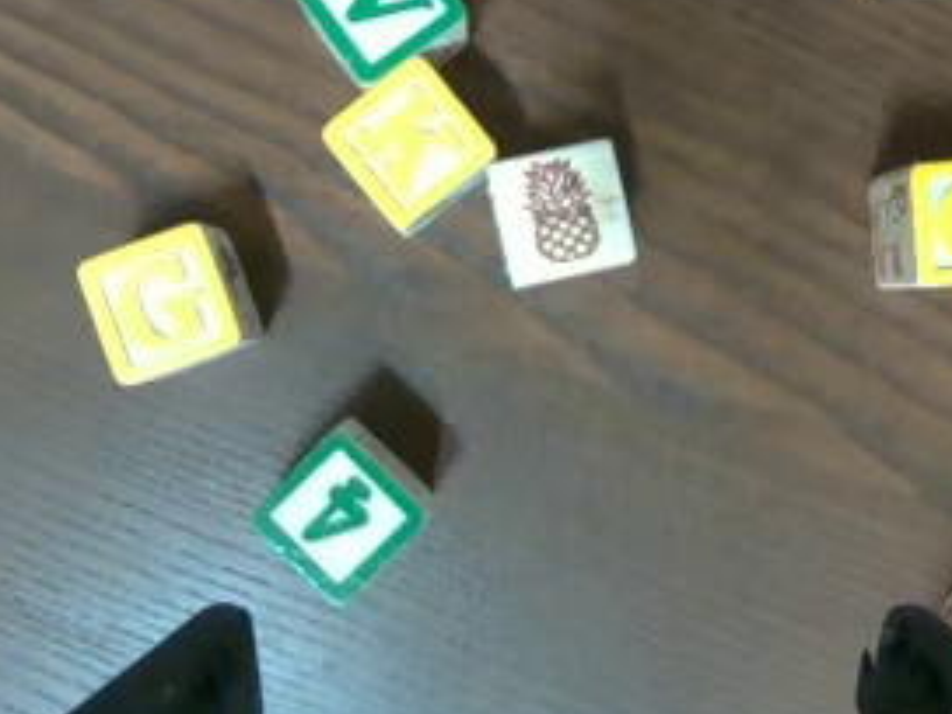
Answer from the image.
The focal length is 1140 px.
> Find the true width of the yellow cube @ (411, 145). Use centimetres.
roughly 3 cm
